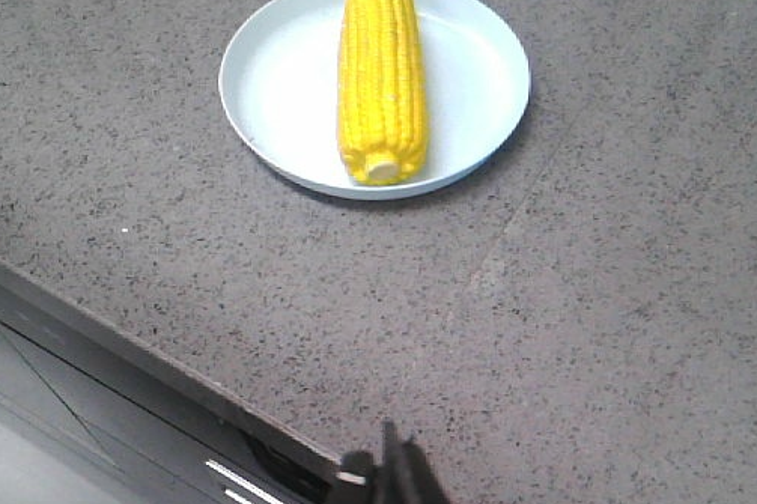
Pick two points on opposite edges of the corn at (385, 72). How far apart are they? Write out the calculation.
Physical size ≈ 4.7 cm
Edge pixels: (339, 72), (423, 72)
Size in pixels = 423 − 339 = 84 px
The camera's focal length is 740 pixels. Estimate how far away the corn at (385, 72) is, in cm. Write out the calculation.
Distance from the camera = focal length × physical size ÷ size in pixels = 740 × 4.7 ÷ 84 = 41.4 cm
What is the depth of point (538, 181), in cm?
42.4
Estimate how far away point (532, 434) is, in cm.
34.3
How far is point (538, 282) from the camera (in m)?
0.387
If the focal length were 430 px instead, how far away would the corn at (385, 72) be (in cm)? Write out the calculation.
Distance from the camera = focal length × physical size ÷ size in pixels = 430 × 4.7 ÷ 84 = 24.1 cm
